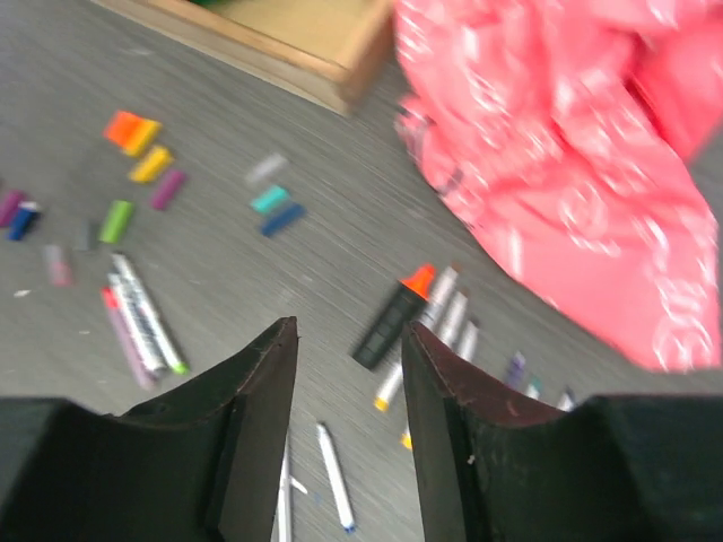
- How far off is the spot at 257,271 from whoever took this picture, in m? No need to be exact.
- Depth: 0.40 m.
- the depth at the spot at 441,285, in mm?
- It's about 368 mm away.
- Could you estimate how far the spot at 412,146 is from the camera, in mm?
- It's roughly 374 mm from the lens.
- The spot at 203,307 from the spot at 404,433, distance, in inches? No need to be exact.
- Estimated: 8 in.
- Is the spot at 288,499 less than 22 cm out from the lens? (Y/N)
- N.
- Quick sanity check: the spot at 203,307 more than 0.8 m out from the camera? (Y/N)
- N.
